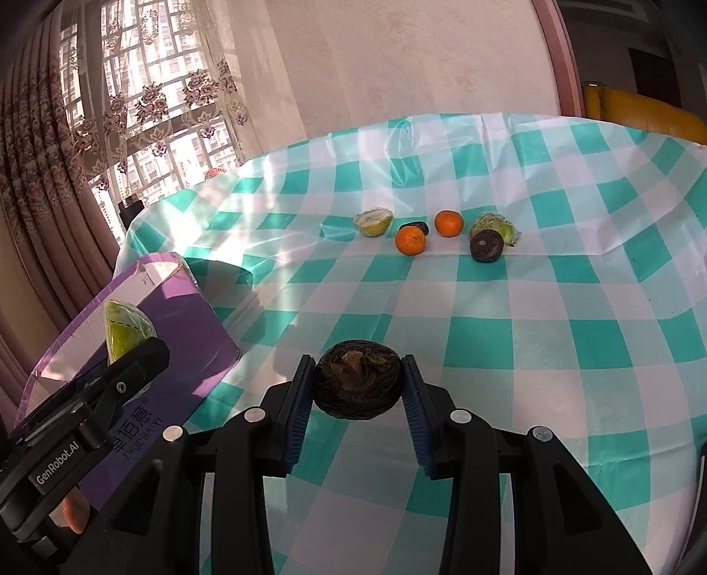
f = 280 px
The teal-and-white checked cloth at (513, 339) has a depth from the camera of 20.3cm.
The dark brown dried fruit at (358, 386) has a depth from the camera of 10.5cm.
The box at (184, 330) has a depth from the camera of 21.9cm.
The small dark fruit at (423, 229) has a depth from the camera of 37.1cm.
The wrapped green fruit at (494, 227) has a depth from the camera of 30.3cm.
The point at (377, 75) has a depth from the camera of 78.3cm.
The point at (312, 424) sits 19.4cm from the camera.
